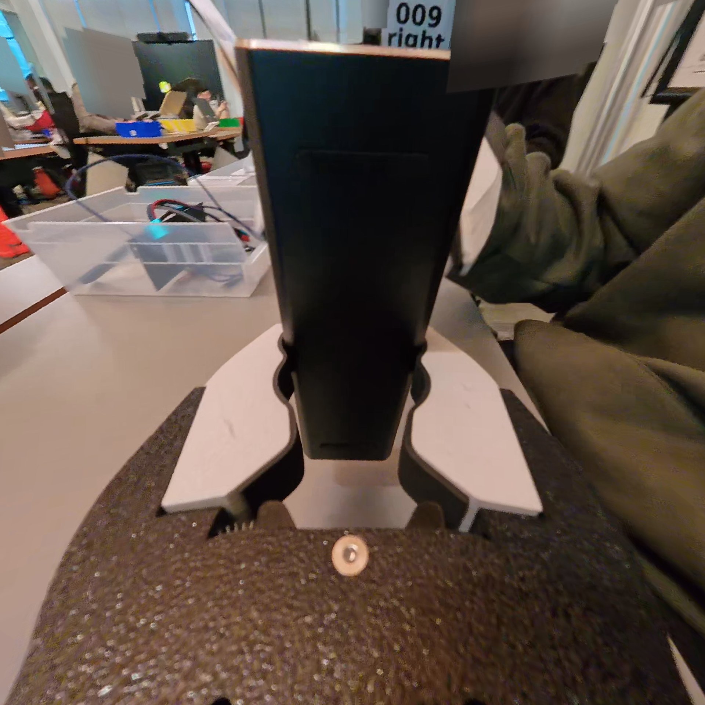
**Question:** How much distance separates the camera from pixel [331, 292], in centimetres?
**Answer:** About 8.9 centimetres.

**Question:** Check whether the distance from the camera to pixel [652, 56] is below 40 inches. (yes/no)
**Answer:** No.

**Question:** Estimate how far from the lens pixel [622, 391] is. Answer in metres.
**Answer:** About 0.211 metres.

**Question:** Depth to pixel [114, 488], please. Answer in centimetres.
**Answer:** About 6.3 centimetres.

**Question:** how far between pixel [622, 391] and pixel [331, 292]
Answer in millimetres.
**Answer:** About 239 millimetres.

